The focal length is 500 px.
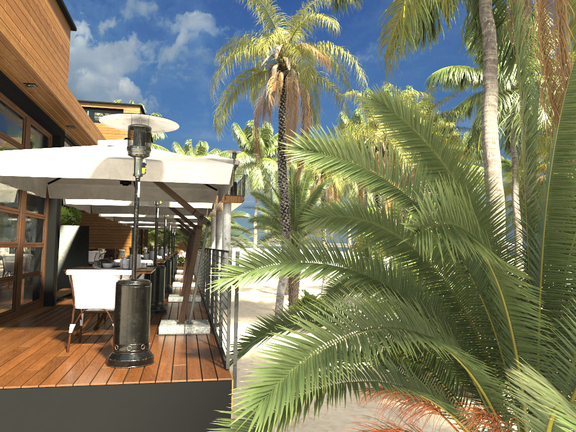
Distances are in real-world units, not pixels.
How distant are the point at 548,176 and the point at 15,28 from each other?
16.6 ft

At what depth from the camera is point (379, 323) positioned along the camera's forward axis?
3.10 m

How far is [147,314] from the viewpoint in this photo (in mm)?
4354

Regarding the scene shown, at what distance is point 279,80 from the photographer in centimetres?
1890

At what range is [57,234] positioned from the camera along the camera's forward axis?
8.39m

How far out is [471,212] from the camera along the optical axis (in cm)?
295

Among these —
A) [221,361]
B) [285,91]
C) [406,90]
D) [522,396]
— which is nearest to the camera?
[522,396]

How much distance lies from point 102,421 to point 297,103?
1626 cm

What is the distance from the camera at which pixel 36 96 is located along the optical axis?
21.8 ft

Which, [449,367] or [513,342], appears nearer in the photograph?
[513,342]

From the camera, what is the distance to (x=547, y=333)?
3772 millimetres

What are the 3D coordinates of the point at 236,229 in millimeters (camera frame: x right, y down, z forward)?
(-3791, 1717, 36734)

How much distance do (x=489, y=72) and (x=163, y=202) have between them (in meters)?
7.80

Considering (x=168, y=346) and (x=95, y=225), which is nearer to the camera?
(x=168, y=346)

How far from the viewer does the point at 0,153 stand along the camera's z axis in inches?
185

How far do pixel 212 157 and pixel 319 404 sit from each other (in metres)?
21.4

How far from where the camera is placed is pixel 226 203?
2289cm

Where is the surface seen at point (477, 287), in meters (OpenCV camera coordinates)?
(1.45, 0.62, 3.82)

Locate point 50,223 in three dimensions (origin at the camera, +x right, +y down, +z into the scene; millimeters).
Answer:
(-3936, 275, 8280)

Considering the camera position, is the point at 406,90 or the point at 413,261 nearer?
the point at 413,261

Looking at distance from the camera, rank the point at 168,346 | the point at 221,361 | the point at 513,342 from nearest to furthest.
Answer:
the point at 513,342
the point at 221,361
the point at 168,346

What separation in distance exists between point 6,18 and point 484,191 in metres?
4.69

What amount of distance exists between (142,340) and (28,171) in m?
1.96
